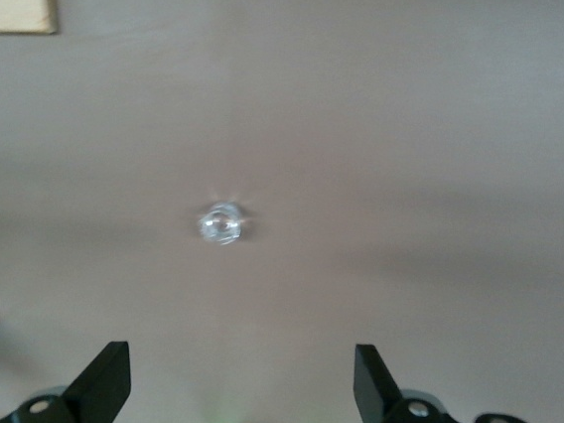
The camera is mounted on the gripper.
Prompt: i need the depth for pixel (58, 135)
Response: 0.537 metres, roughly.

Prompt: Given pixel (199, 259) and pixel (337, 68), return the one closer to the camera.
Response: That's pixel (337, 68).

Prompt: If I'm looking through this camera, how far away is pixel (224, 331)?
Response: Looks like 0.618 metres.

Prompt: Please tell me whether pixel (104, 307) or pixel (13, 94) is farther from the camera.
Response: Pixel (104, 307) sits farther back.

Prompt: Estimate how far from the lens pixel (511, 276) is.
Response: Roughly 0.568 metres from the viewpoint.

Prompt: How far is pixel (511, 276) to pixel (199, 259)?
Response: approx 0.464 metres

